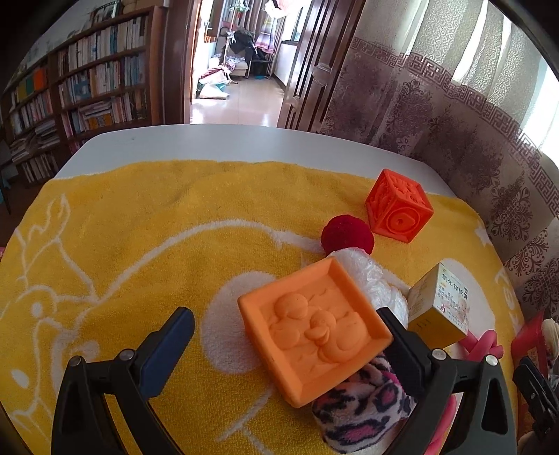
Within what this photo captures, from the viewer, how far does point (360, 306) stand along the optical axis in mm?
90

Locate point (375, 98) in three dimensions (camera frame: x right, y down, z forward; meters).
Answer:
(0.293, -0.469, 0.514)

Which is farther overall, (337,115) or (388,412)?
(337,115)

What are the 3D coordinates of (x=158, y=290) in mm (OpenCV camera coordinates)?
(-86, 30, 129)

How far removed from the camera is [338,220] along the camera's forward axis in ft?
0.525

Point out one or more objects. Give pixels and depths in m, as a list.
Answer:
- orange duck block (314, 333): 0.082 m
- yellow towel (140, 238): 0.149 m
- white plastic wad (370, 280): 0.125 m
- leopard-print sock (363, 410): 0.072 m
- red ball (348, 235): 0.155 m
- small carton (440, 308): 0.113 m

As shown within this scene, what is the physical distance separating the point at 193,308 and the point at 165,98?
152.8 cm

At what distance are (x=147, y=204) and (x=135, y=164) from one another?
0.080 m

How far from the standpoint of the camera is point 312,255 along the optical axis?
17.6 cm

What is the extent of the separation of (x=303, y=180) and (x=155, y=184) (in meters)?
0.166

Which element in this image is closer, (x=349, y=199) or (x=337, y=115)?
(x=349, y=199)

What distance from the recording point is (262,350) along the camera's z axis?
8.0cm

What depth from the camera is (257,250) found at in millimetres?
169

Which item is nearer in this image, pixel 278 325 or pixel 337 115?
pixel 278 325

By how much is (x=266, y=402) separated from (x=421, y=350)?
90 mm

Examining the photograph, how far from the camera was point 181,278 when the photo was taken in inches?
5.50

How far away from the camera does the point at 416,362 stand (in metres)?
0.062

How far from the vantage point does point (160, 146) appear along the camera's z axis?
9.65 inches
